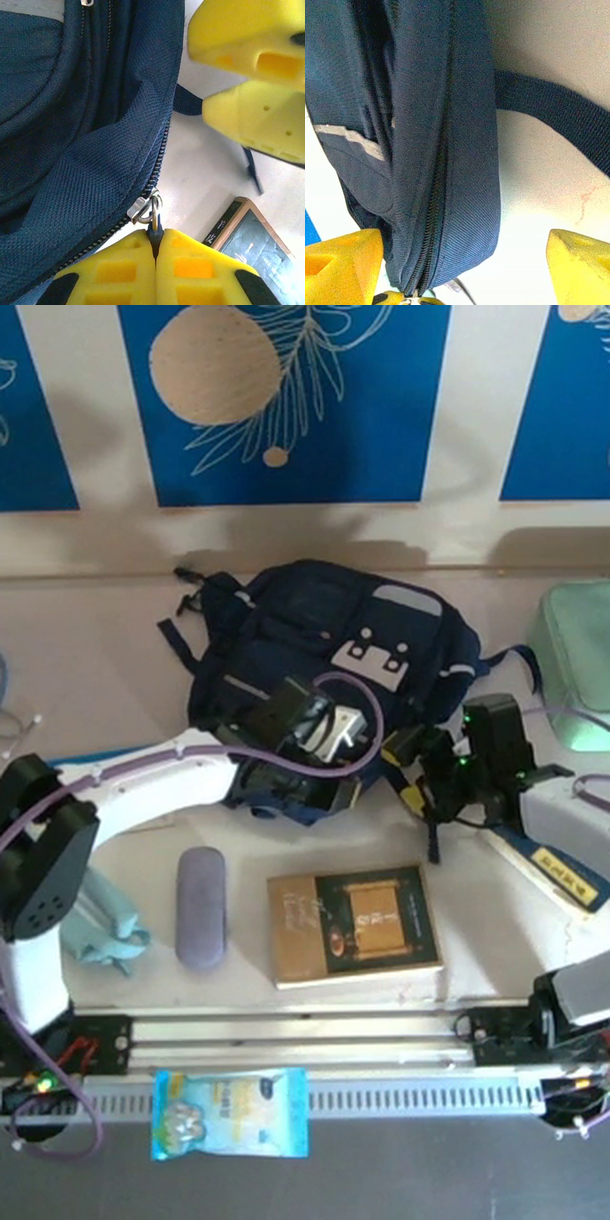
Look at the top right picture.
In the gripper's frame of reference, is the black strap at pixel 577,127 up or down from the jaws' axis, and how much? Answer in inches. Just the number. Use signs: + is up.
1.2

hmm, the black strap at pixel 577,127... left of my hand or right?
right

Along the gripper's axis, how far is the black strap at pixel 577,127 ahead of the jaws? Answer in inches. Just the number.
1.5

